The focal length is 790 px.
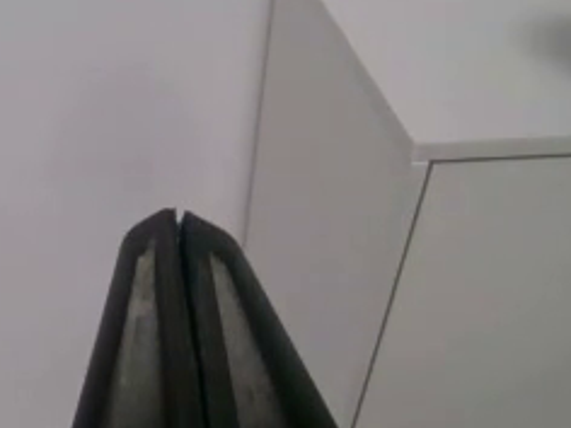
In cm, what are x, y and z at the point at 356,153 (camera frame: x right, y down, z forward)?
(4.2, -3.7, 52.5)

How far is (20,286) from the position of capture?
851 mm

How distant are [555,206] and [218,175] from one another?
0.41 meters

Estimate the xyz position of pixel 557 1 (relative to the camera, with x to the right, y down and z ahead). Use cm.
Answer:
(17.9, -14.3, 60.4)

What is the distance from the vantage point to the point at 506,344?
1.802 ft

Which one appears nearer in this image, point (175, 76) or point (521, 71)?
point (521, 71)

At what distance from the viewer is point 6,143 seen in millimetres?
739

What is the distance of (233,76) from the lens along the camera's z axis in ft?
2.47

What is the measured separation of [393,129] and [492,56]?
0.324 feet

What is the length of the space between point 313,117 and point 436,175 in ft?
0.60

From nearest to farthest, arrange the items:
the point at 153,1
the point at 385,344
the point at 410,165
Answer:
1. the point at 410,165
2. the point at 385,344
3. the point at 153,1

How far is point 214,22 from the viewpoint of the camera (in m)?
0.72

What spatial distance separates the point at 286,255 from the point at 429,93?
0.26 metres

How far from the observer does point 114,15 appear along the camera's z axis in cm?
69.4

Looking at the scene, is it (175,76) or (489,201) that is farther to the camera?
(175,76)

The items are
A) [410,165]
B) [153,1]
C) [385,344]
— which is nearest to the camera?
[410,165]

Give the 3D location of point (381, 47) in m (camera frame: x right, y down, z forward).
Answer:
(0.055, -0.102, 0.523)

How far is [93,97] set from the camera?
734 mm

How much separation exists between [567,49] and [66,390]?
698mm

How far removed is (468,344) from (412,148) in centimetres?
16.3

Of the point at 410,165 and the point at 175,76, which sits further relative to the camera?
the point at 175,76

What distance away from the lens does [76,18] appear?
0.69 meters

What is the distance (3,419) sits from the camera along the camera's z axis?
3.228 ft
